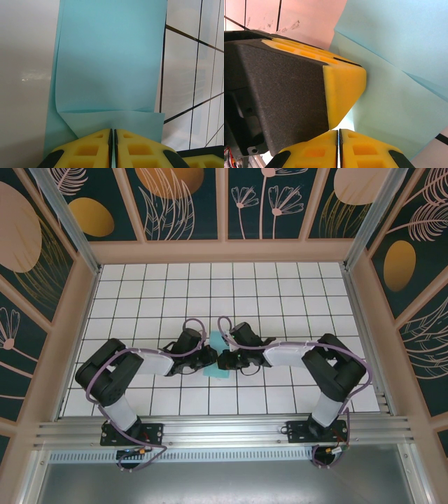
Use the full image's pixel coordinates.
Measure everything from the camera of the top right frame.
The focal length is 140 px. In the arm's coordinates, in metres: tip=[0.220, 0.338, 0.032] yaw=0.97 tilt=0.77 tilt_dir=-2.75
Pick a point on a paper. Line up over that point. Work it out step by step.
Paper: pixel (392, 105)
Where the gripper would land: (355, 126)
Offset right in the image ≈ 0.028 m
Offset up in the image ≈ 0.021 m
Image right, in the arm's axes = (cos(yaw), sin(yaw)) = (cos(0.97), sin(0.97)) = (0.565, 0.825)
Image up, in the arm's axes = (-sin(yaw), cos(yaw)) = (-0.825, 0.565)
Move = offset right × image right + offset up × image up = 0.028 × (0.565, 0.825) + 0.021 × (-0.825, 0.565) = (-0.002, 0.035) m
Target = tip + move = (0.220, 0.338) + (-0.002, 0.035) = (0.218, 0.373) m
Length of the move = √((-0.002)² + 0.035²) = 0.035 m
Lined up already (within 0.02 m)? 0.035 ≥ 0.02, so no
